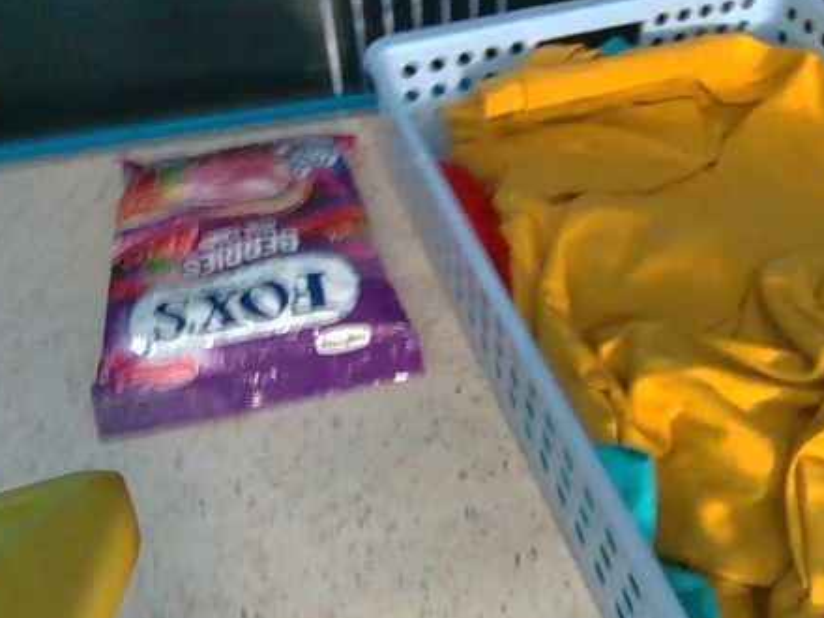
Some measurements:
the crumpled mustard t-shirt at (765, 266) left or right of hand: Right
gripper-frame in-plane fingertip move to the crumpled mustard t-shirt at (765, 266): 10.5 cm right / 6.3 cm down
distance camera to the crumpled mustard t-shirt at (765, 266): 28.2 cm
